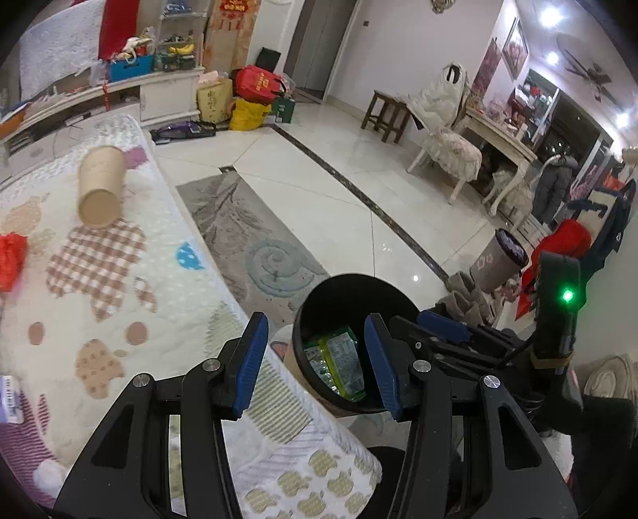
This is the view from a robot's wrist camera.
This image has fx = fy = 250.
the floral cushion at (450,152) range from camera - 157 centimeters
the dark wooden stool at (384,114) z-depth - 239 centimeters
depth of the grey patterned rug at (247,236) - 95 centimeters
greater camera distance (point (261,80), point (176,88)) - point (261,80)
point (182,262) depth value - 22 centimeters
far object point (253,443) vs point (303,244) - point (303,244)
point (390,181) range from camera - 169 centimeters
point (370,194) distance from viewpoint - 146 centimeters
